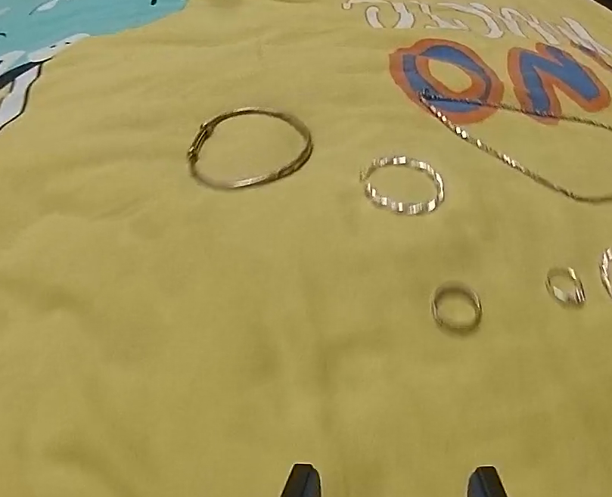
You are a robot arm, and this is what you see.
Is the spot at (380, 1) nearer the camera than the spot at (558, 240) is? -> No.
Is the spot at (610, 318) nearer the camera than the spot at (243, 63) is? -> Yes.
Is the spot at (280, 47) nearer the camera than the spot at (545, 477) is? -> No.
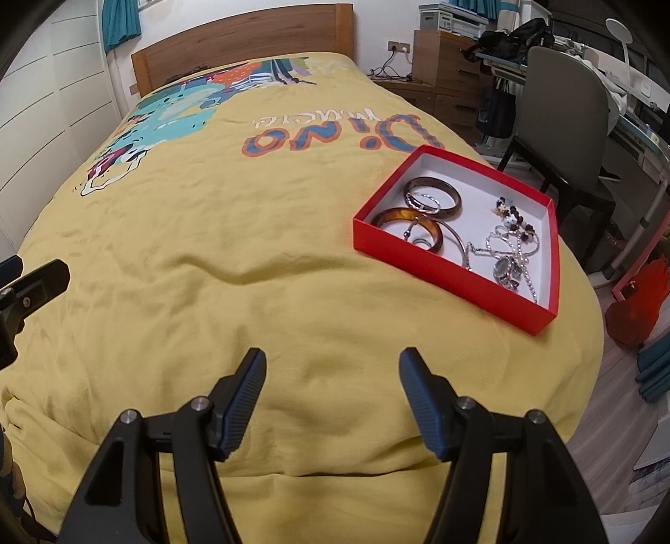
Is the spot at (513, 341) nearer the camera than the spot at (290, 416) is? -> No.
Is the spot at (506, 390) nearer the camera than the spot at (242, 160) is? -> Yes.
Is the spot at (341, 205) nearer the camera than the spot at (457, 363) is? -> No.
